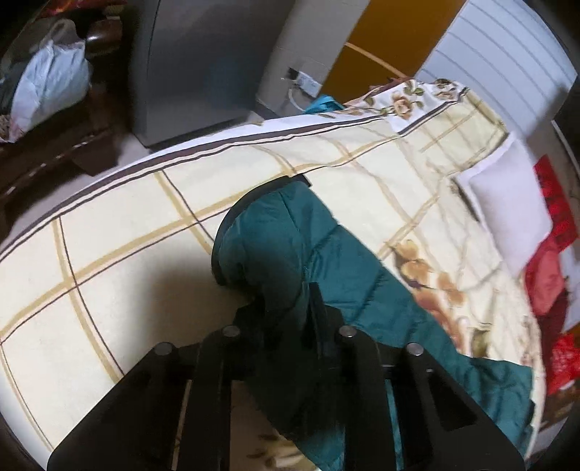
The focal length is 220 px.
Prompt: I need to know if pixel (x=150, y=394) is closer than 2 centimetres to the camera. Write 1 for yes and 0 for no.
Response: 0

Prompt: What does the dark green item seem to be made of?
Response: It seems to be made of soft fabric.

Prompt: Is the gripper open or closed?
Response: It looks open.

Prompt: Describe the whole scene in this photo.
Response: A dark green garment lies on a bed covered with a cream sheet that has tan lines and a brown floral pattern. Dark gripper fingers reach in from the bottom edge, over part of the garment. Pillows and red fabric are at the right, and dark furniture stands beyond the bed.

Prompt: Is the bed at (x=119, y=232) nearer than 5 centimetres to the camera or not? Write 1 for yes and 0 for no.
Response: 0

